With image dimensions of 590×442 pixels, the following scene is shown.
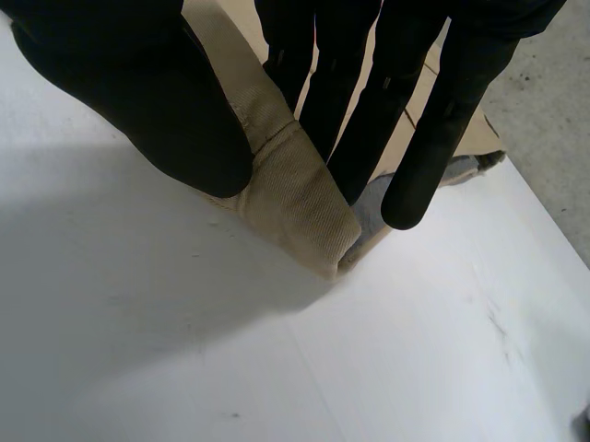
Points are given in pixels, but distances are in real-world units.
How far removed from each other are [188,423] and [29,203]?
0.242 ft

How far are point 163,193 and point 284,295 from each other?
5.8cm

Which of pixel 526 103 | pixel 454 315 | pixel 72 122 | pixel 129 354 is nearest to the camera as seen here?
pixel 129 354

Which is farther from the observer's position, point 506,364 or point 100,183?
point 506,364

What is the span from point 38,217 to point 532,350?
29.1cm

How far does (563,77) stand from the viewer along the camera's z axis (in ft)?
1.61

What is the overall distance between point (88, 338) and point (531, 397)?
240 millimetres

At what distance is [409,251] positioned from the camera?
8.31 inches

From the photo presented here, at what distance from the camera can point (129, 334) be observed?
0.321 ft

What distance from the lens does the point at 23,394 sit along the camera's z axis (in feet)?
0.26

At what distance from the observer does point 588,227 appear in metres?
0.50

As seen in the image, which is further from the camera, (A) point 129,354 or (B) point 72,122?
(B) point 72,122

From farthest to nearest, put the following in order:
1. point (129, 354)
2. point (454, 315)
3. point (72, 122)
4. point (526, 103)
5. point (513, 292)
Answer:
1. point (526, 103)
2. point (513, 292)
3. point (454, 315)
4. point (72, 122)
5. point (129, 354)

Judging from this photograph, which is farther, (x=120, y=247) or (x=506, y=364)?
(x=506, y=364)

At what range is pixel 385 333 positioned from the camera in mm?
163

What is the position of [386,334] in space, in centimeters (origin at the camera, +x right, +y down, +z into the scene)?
(4.3, 5.3, 16.3)

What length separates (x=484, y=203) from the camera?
1.128 feet

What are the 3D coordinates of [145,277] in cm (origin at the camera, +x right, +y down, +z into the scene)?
(-4.4, 1.8, 10.9)

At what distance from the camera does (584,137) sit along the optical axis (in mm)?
486

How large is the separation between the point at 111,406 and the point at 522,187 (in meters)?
0.56

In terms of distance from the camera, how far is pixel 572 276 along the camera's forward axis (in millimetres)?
419

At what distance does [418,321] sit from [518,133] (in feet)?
1.58

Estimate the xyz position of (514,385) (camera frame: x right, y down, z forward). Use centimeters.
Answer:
(12.9, 9.7, 20.8)
